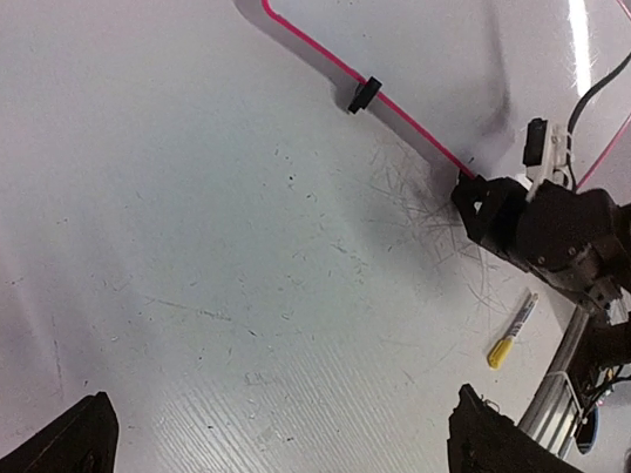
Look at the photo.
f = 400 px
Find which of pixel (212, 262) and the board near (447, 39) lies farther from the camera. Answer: The board near (447, 39).
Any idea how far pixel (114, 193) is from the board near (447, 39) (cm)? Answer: 33.0 centimeters.
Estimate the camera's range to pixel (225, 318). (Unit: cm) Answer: 25.7 centimeters.
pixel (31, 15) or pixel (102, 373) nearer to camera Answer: Pixel (102, 373).
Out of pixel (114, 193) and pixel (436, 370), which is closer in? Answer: Pixel (114, 193).
